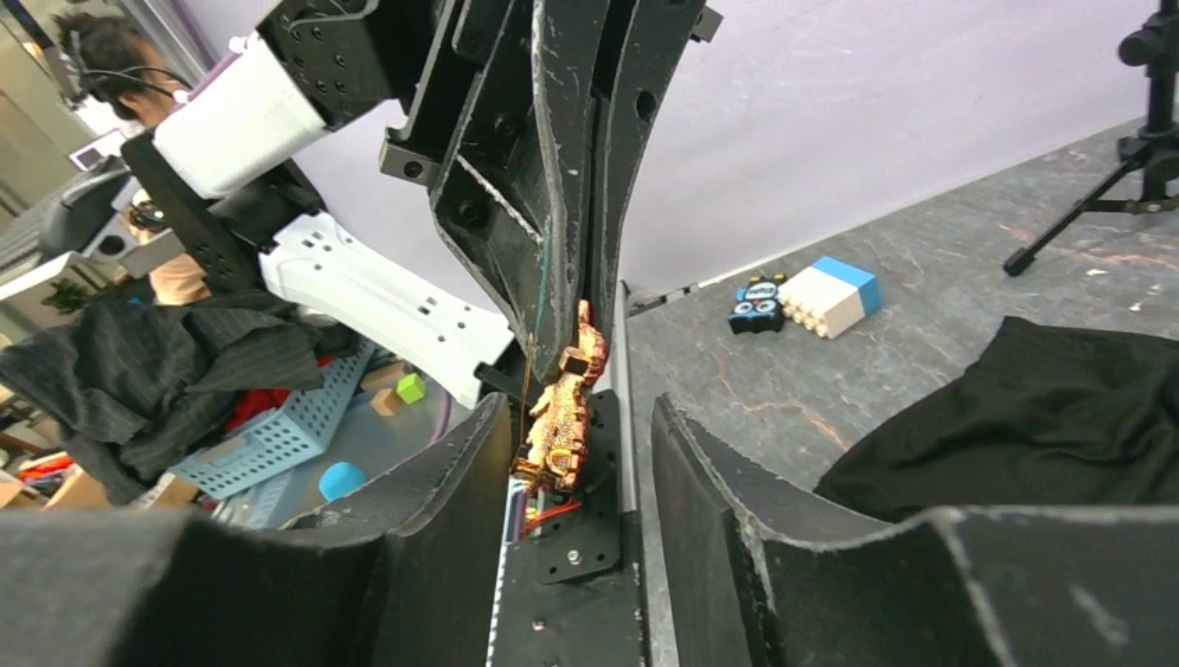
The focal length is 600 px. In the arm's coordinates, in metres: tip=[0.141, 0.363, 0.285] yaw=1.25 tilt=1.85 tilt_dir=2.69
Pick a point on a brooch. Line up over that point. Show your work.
Brooch: at (560, 417)
Spot straight below the gripper: (580, 403)
Offset right in the image ≈ -0.002 m
Offset up in the image ≈ -0.010 m
Image right, in the arm's axes = (cos(yaw), sin(yaw)) = (cos(1.25), sin(1.25)) = (0.315, 0.949)
Image up, in the arm's axes = (-sin(yaw), cos(yaw)) = (-0.949, 0.315)
Move = offset right · image right + offset up · image up = -0.002 · (0.315, 0.949) + (-0.010) · (-0.949, 0.315) = (0.009, -0.005) m
Goal = tip + move = (0.141, 0.363) + (0.009, -0.005) = (0.150, 0.358) m
Length of the move = √(0.009² + (-0.005)²) = 0.010 m
Lined up before moving (within 0.02 m)? 0.010 < 0.02, so yes
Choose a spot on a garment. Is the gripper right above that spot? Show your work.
Garment: at (1028, 417)
Spot straight below the gripper: (580, 403)
Offset right in the image ≈ 0.186 m
Offset up in the image ≈ 0.164 m (measured parallel to the ground, though from here the point appears below the landing spot)
Image right, in the arm's axes = (cos(yaw), sin(yaw)) = (cos(1.25), sin(1.25)) = (0.315, 0.949)
Image up, in the arm's axes = (-sin(yaw), cos(yaw)) = (-0.949, 0.315)
Move = offset right · image right + offset up · image up = 0.186 · (0.315, 0.949) + 0.164 · (-0.949, 0.315) = (-0.097, 0.228) m
Goal = tip + move = (0.141, 0.363) + (-0.097, 0.228) = (0.044, 0.591) m
Length of the move = √((-0.097)² + 0.228²) = 0.248 m
Lined up (within 0.02 m)? 0.248 ≥ 0.02, so no
